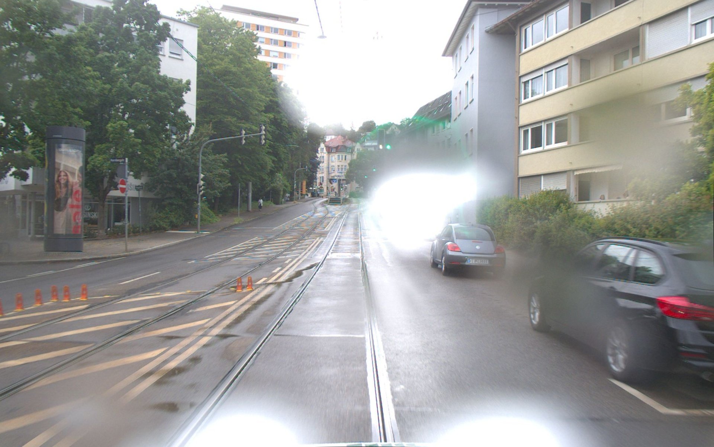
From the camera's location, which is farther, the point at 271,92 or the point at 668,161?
the point at 271,92

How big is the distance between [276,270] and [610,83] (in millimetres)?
18513

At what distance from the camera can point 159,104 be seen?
3251 cm

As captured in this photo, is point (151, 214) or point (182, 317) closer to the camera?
point (182, 317)

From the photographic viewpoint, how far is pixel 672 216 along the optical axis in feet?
42.7

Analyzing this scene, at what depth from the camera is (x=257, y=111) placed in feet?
186

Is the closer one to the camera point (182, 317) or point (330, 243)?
point (182, 317)

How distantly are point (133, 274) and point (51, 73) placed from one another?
1343cm

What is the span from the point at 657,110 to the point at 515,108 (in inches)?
391

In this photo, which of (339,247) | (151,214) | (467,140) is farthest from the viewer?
(467,140)

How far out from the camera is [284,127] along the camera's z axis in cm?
6934

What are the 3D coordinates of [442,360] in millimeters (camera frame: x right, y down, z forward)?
(878, 1478, 6630)

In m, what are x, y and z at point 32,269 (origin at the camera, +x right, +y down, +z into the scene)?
(-10.53, 1.50, 19.17)

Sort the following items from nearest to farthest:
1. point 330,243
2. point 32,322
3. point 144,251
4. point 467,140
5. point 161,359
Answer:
point 161,359 → point 32,322 → point 144,251 → point 330,243 → point 467,140

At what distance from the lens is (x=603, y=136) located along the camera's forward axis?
2987 centimetres

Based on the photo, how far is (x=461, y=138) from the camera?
42547 mm

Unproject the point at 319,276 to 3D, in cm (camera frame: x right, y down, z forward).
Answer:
(-116, 145, 1608)

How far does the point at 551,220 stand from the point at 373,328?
45.7 feet

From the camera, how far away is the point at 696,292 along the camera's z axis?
5.41m

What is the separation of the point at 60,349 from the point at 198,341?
161cm

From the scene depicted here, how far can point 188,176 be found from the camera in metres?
41.1

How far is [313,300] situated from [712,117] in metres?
11.4

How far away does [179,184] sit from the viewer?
43.3 meters
